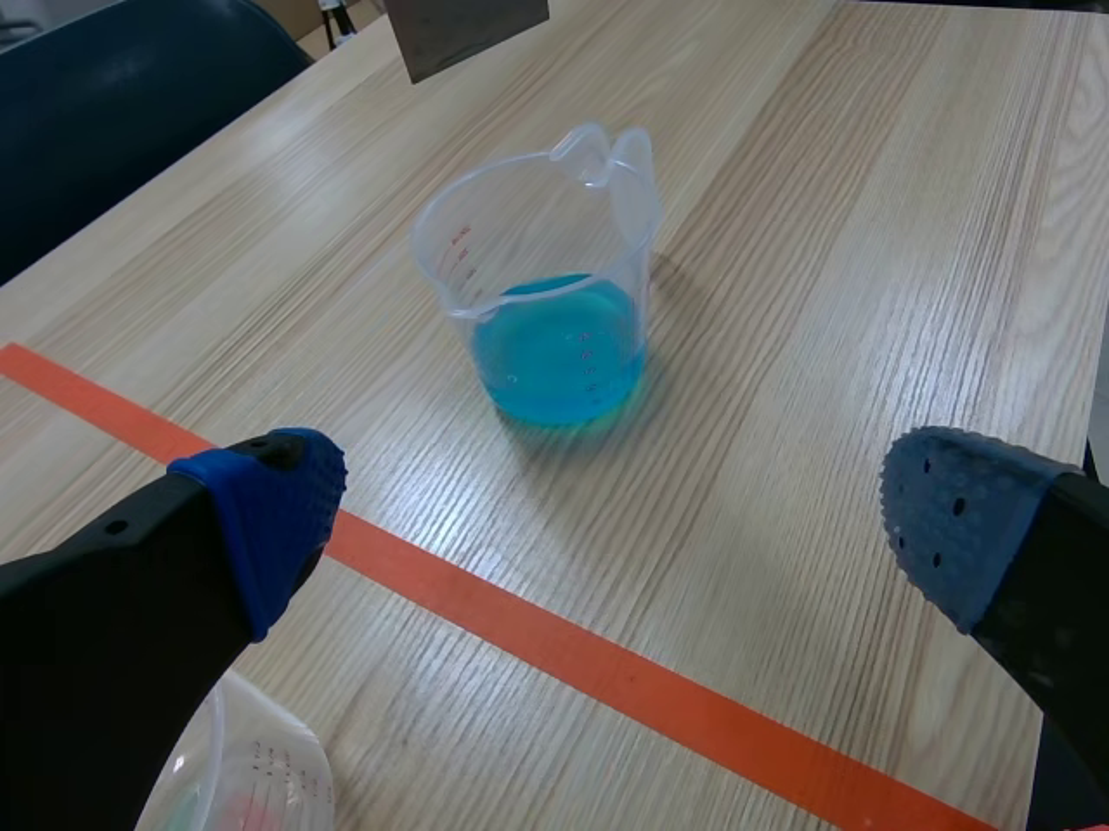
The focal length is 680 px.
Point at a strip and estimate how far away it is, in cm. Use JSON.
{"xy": [810, 774], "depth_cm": 20.3}
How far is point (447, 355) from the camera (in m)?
0.339
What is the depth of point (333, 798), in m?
0.218
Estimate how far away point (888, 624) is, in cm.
22.7
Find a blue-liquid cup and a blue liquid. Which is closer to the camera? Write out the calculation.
Blue-liquid cup: pixel (532, 246), depth ~ 30.9 cm
Blue liquid: pixel (560, 359), depth ~ 25.8 cm
Depths: 25.8 < 30.9
Answer: blue liquid
